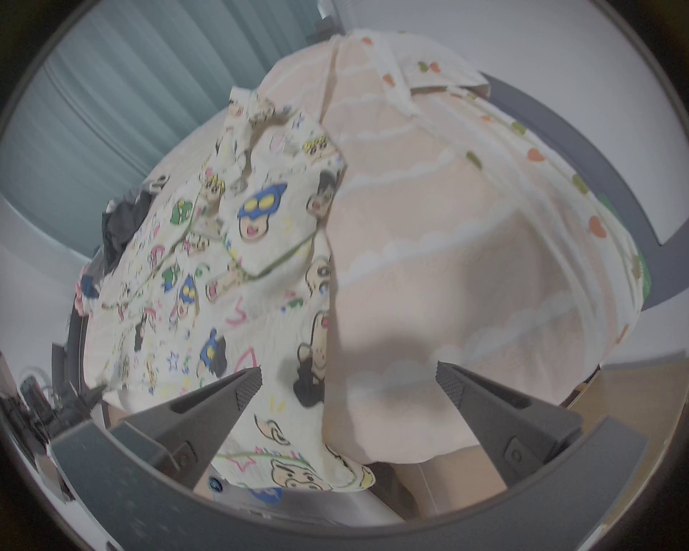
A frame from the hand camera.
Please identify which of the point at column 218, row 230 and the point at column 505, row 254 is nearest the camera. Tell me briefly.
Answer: I'd say the point at column 505, row 254.
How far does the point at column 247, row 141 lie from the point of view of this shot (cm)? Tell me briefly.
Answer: Maybe 19.9 cm.
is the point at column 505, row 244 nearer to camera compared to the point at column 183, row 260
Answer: yes
